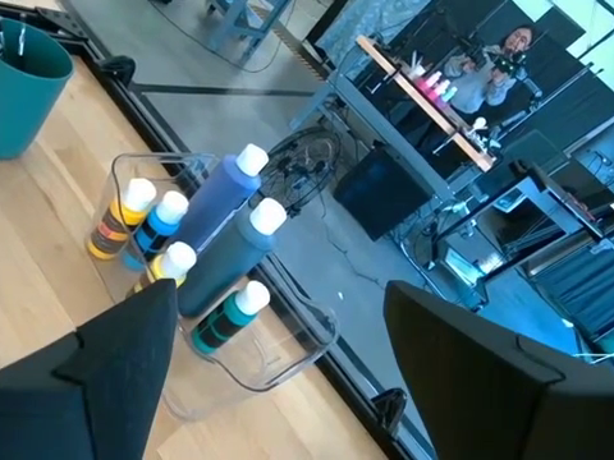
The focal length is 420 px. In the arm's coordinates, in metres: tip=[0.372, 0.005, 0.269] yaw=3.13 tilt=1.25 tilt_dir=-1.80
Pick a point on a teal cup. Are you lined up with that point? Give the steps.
Teal cup: at (12, 83)
Going straight down, the gripper lands: below the image
Offset right in the image ≈ -0.149 m
Offset up in the image ≈ 0.290 m
Image right, in the arm's axes = (cos(yaw), sin(yaw)) = (cos(3.13), sin(3.13)) = (-1.000, 0.012)
Image up, in the arm's axes = (-sin(yaw), cos(yaw)) = (-0.012, -1.000)
Move = offset right × image right + offset up × image up = -0.149 × (-1.000, 0.012) + 0.290 × (-0.012, -1.000) = (0.146, -0.292) m
New position = tip + move = (0.372, 0.005) + (0.146, -0.292) = (0.518, -0.287) m
Length of the move = √(0.146² + (-0.292)²) = 0.326 m
Lined up (within 0.02 m)? 0.326 ≥ 0.02, so no
